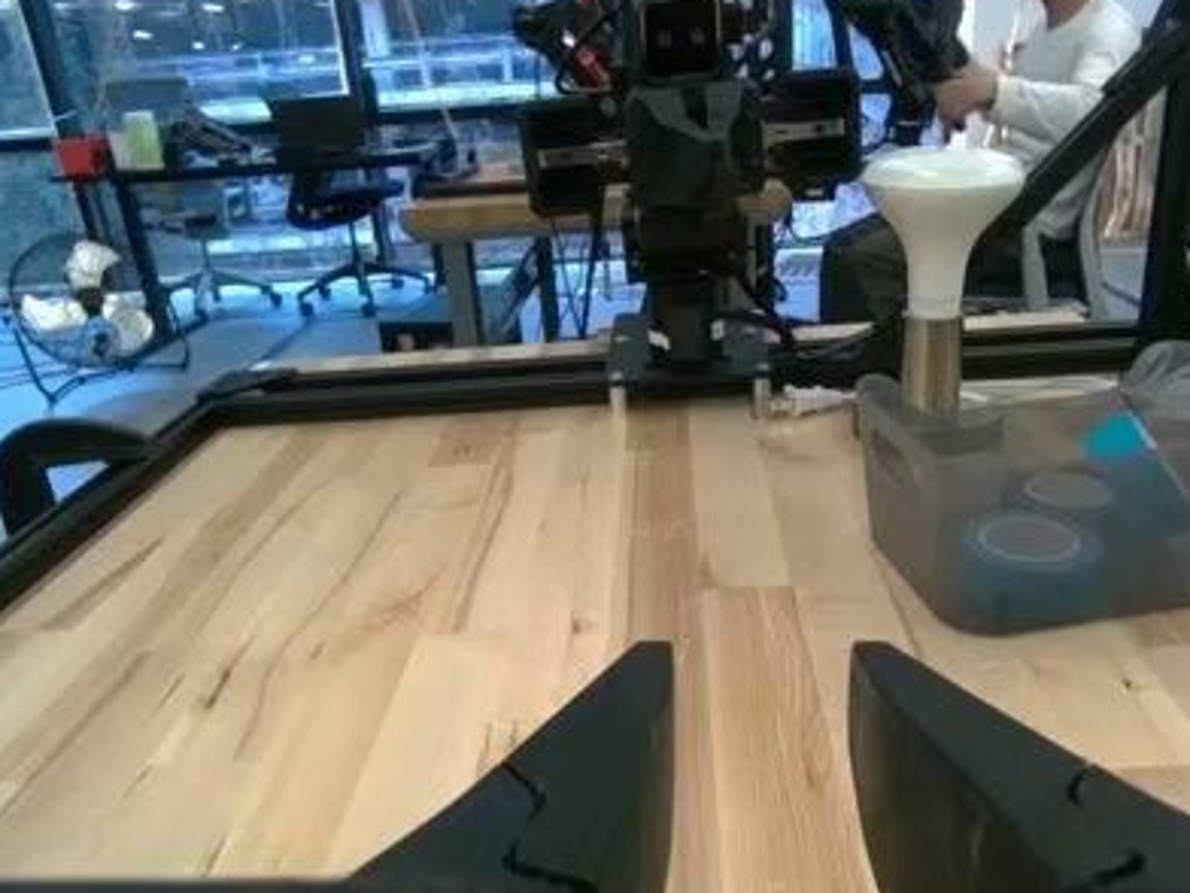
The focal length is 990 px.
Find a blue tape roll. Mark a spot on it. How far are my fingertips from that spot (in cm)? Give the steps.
Where the fingertips would meet: pixel (768, 682), depth ~ 11.0 cm
Blue tape roll: pixel (1030, 587), depth ~ 41.7 cm
Ahead = object depth - fingertip depth = 41.7 - 11.0 = 30.7 cm
Right of the fingertips ~ 14.0 cm
Down from the fingertips ~ 1.4 cm
Distance = sqrt(ahead**2 + right**2 + down**2) = sqrt(30.7**2 + 14.0**2 + 1.4**2) = 33.8 cm
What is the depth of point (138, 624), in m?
0.479
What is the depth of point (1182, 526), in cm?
41.6
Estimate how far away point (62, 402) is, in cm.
370.5
